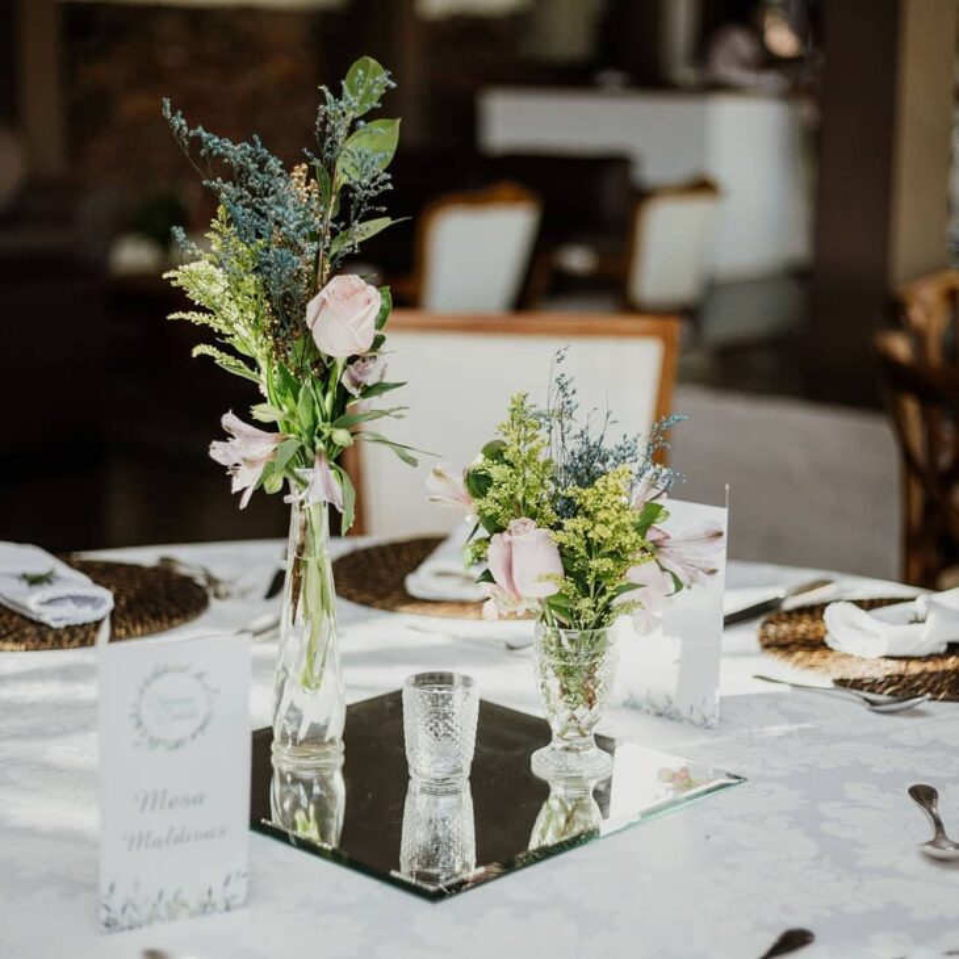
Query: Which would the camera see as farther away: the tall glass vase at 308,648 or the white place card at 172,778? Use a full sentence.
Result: Of the two, the tall glass vase at 308,648 and the white place card at 172,778, the farther is the tall glass vase.
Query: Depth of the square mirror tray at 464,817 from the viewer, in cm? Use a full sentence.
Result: Seen from the camera, the square mirror tray at 464,817 lies at a depth of 187.4 cm.
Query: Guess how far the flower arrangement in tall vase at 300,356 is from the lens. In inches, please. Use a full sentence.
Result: The distance between the lens and the flower arrangement in tall vase at 300,356 is 74.3 in.
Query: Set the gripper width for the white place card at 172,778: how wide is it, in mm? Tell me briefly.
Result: The white place card at 172,778 is roughly 97 mm across.
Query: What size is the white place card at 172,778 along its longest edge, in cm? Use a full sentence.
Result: The estimated length of the white place card at 172,778 is 18.4 cm.
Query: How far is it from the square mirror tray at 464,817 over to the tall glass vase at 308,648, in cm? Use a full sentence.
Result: The distance from the square mirror tray at 464,817 to the tall glass vase at 308,648 is 18.3 cm.
